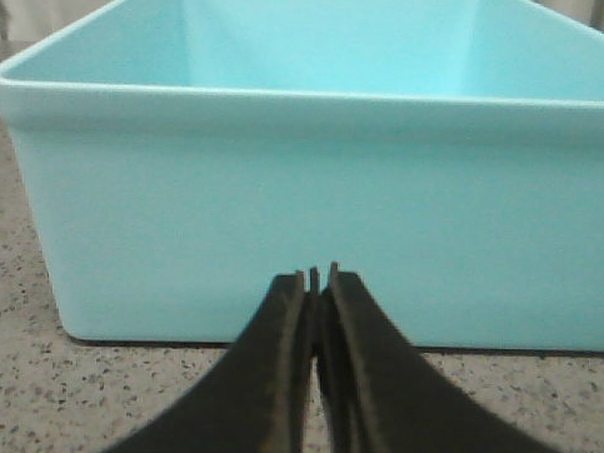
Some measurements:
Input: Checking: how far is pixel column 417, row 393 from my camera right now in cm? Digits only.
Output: 7.7
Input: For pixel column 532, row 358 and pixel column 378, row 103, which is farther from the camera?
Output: pixel column 532, row 358
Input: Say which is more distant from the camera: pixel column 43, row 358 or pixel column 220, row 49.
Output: pixel column 220, row 49
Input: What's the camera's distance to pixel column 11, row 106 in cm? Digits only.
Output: 18.4
